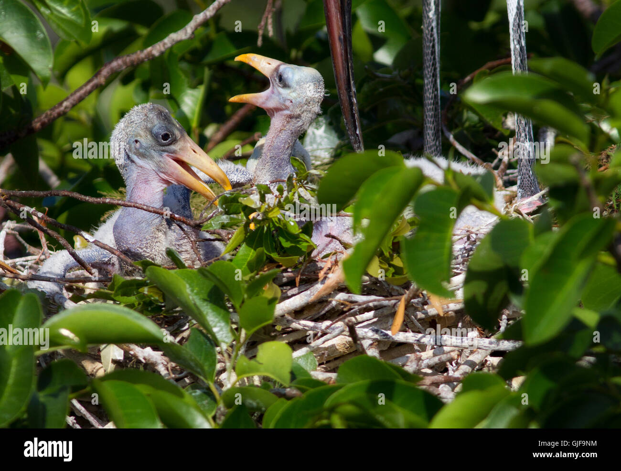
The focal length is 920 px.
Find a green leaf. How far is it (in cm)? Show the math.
Pixel: (562, 276)
Endpoints: (527, 343), (594, 218)
Apparent size = sqrt((594 - 527)^2 + (343 - 218)^2) = 142 px
Physical size: about 10.5 cm
Distance from the camera = focal length * physical size / apparent size = 920 * 10.5 / 142 = 68.0 cm
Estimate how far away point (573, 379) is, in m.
0.722
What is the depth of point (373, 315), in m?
1.004
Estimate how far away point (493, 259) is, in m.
0.747
